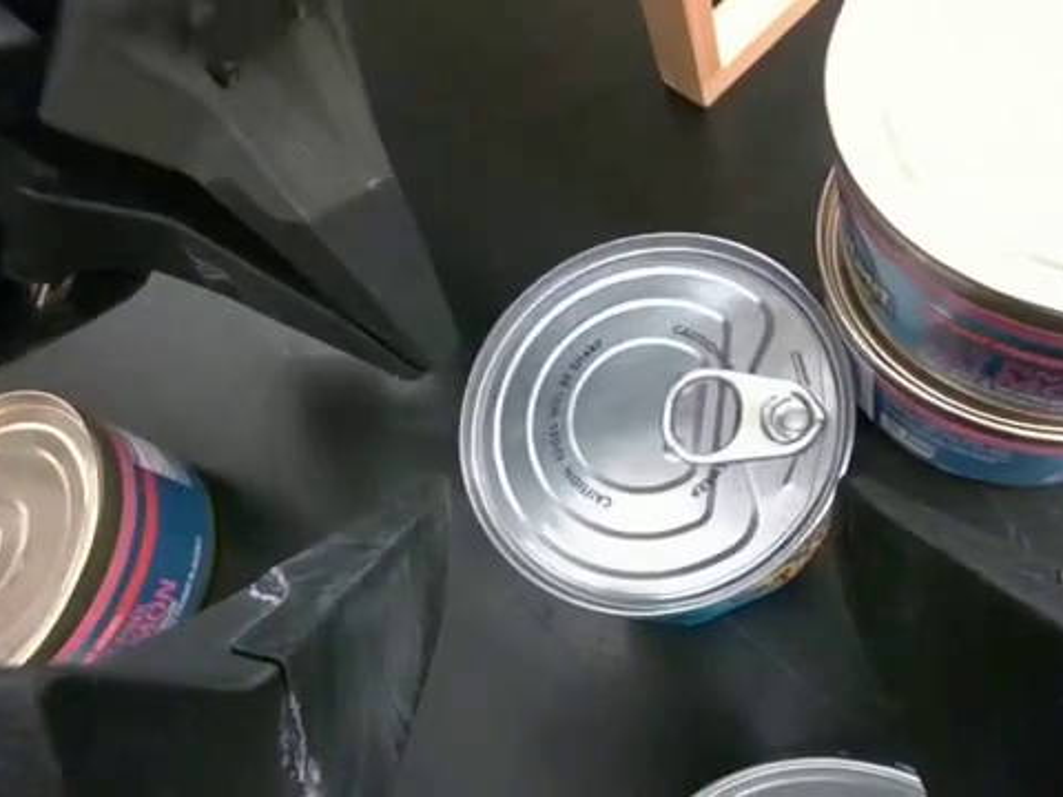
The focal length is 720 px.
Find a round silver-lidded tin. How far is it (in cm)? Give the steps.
Pixel: (705, 350)
Edges: (610, 611), (704, 237)
Size in the image = sqrt((704 - 610)^2 + (611 - 237)^2) = 386 px
Real size ≈ 7.6 cm
Distance from the camera = focal length * real size / size in the image = 720 * 7.6 / 386 = 14.2 cm
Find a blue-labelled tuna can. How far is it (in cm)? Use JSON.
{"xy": [999, 446], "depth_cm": 13.4}
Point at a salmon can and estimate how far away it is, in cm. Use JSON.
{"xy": [49, 519], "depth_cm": 18.1}
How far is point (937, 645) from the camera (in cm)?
8.0
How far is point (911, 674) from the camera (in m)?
0.085
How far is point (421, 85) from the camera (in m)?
0.275
